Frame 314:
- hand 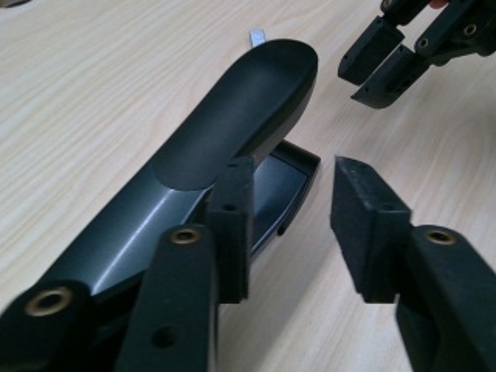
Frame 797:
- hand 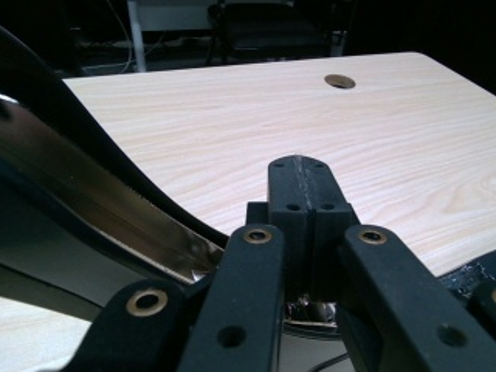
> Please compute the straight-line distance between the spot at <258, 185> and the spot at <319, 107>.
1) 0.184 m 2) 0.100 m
1) 0.184 m
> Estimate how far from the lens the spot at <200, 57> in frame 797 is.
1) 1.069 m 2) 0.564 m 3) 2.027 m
3) 2.027 m
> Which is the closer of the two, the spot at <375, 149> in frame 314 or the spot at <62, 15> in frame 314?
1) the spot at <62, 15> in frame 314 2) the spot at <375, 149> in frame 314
2) the spot at <375, 149> in frame 314
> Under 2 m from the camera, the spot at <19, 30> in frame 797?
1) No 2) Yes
2) Yes
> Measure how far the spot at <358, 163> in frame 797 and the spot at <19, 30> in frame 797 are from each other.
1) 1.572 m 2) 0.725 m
1) 1.572 m
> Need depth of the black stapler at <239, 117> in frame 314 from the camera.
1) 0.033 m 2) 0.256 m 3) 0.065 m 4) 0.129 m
4) 0.129 m
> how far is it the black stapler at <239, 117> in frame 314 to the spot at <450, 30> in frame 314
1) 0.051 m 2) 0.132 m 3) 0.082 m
2) 0.132 m
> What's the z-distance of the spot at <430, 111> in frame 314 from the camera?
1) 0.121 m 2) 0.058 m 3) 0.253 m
3) 0.253 m
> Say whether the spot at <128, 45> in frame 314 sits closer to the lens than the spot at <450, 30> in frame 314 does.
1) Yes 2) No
2) No
